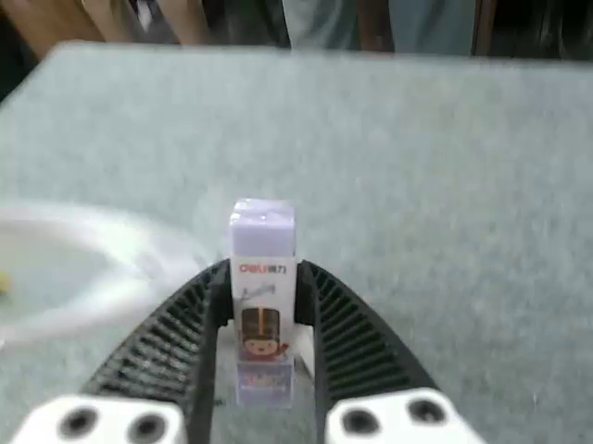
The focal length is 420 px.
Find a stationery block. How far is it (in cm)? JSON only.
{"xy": [263, 232], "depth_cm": 12.0}
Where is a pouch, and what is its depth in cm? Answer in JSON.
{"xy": [84, 268], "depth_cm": 40.3}
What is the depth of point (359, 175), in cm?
38.9
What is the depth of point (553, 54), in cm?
131.6
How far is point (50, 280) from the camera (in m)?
0.40
